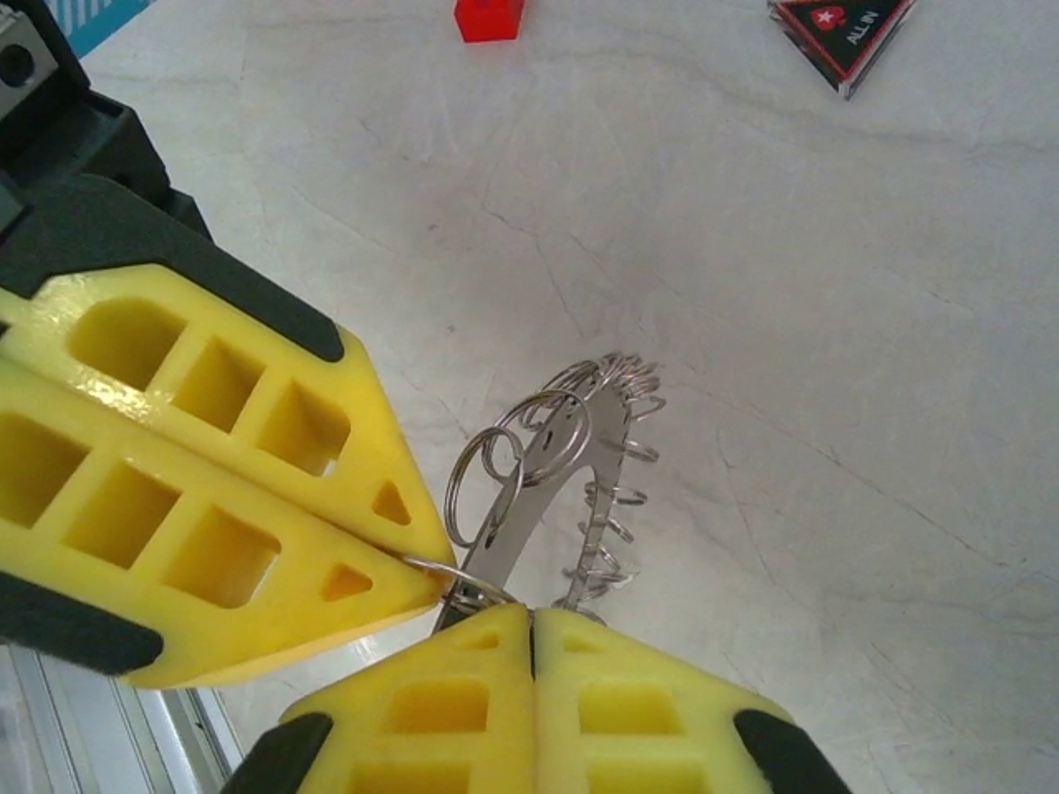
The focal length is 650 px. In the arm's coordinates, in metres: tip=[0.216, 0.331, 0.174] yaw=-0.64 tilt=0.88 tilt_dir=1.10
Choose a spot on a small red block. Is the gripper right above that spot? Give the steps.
Small red block: at (483, 25)
Where the gripper would land: (621, 662)
Offset right in the picture: about -0.053 m
Offset up in the picture: about 0.327 m
Picture right, in the arm's axes = (cos(yaw), sin(yaw)) = (cos(-0.64), sin(-0.64)) = (0.802, -0.597)
Picture up, in the arm's axes = (-sin(yaw), cos(yaw)) = (0.597, 0.802)
Move = offset right * picture right + offset up * picture up = -0.053 * (0.802, -0.597) + 0.327 * (0.597, 0.802) = (0.153, 0.294) m
New position = tip + move = (0.216, 0.331) + (0.153, 0.294) = (0.369, 0.625) m
Distance to move = sqrt(0.153^2 + 0.294^2) = 0.331 m
Lined up (within 0.02 m)? 0.331 >= 0.02, so no
